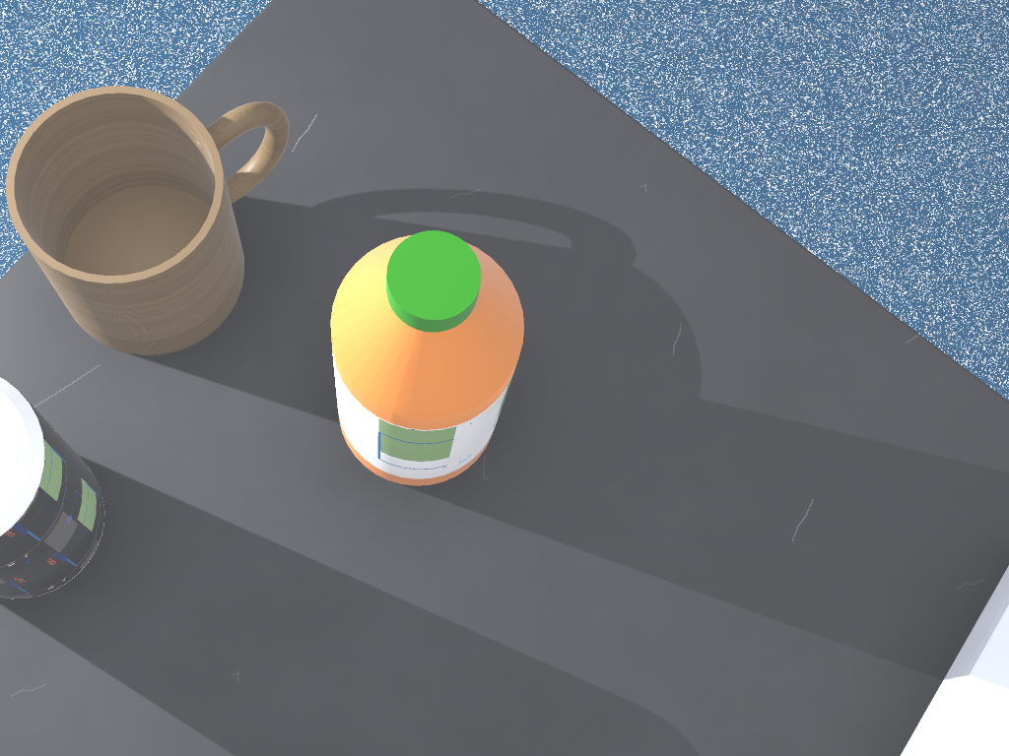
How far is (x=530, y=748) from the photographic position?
1.924 feet

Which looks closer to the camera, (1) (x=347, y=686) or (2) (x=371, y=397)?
(2) (x=371, y=397)

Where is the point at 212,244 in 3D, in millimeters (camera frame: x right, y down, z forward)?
(-111, -51, 548)

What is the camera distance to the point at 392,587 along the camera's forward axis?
0.60m

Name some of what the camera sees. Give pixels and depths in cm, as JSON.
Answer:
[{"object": "mug", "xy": [138, 212], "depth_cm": 62.8}]

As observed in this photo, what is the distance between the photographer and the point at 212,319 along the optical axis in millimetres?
608

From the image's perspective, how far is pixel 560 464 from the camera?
619 mm

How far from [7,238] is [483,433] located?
2.908 feet

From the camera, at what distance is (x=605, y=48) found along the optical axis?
4.657ft

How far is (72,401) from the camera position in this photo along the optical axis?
1.994 feet

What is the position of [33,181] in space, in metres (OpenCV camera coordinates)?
(-0.182, -0.076, 0.558)

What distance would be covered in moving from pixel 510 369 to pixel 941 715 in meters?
0.24

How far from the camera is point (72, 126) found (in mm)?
558

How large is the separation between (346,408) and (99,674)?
15.3 centimetres

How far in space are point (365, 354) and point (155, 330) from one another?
136mm

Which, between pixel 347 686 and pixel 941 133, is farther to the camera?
pixel 941 133

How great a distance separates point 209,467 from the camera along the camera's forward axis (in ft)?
1.99
